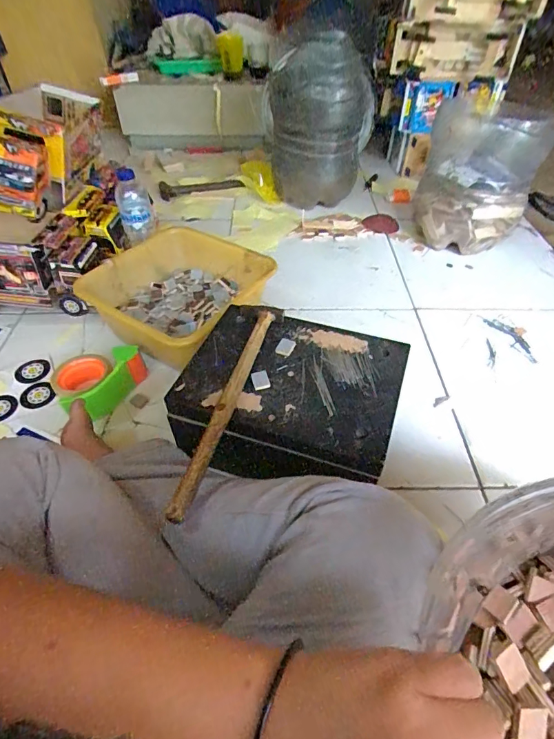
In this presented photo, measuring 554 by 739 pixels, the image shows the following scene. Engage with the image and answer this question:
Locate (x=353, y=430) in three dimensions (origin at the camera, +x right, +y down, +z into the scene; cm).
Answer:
(9.0, 7.2, 50.3)

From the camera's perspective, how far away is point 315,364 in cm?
57.1

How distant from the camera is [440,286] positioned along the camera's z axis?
36.25 inches

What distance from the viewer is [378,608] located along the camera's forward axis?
293mm

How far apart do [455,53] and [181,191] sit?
841 mm

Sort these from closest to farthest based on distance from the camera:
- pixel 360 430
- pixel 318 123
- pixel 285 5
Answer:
pixel 360 430 < pixel 318 123 < pixel 285 5

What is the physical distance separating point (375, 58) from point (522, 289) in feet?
3.70

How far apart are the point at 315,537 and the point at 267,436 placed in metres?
0.19

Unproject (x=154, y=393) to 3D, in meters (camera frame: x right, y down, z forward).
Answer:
(-0.206, 0.041, 0.709)

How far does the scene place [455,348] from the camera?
781mm

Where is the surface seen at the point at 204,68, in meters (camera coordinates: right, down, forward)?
(-0.227, -0.947, 1.334)

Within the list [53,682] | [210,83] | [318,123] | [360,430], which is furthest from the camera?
[210,83]

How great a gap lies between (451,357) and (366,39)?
55.08 inches

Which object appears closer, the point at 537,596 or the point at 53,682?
the point at 53,682

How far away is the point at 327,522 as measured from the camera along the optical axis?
1.128 ft

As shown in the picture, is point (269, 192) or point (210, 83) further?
point (210, 83)

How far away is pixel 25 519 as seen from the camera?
401 millimetres

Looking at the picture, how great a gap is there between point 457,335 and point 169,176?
3.430 feet

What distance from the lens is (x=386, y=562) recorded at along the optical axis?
12.05 inches

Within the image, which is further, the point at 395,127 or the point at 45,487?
the point at 395,127

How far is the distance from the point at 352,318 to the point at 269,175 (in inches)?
21.34

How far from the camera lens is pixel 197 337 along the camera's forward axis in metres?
0.62

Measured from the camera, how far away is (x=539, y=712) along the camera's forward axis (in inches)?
10.24
